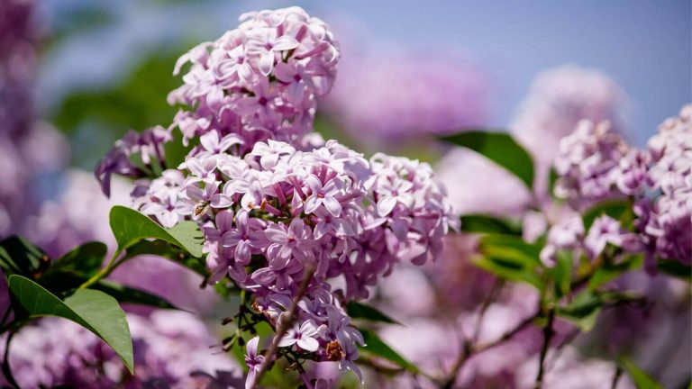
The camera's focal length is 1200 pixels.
Q1. Please tell me the depth of the heart-shaped leaf seen at (x=76, y=312) as seen from the camera.
A1. approx. 0.439 m

Q2. how far away is the heart-shaped leaf seen at (x=76, y=312) from the lilac flower cluster seen at (x=283, y=183)
A2. approx. 0.090 m

Q3. How far is the lilac flower cluster seen at (x=283, y=183) from where the picture was taken?
A3. approx. 0.450 m

Q4. Q: distance between the spot at pixel (x=267, y=234) and the spot at pixel (x=423, y=221)?
A4. approx. 0.078 m

Q5. What is the depth value of the spot at pixel (x=267, y=234)?
A5. approx. 0.439 m

Q6. depth of the spot at pixel (x=286, y=221)
A6. approx. 0.452 m

Q7. Depth reading at the spot at pixel (x=423, y=221)?
A7. approx. 0.488 m

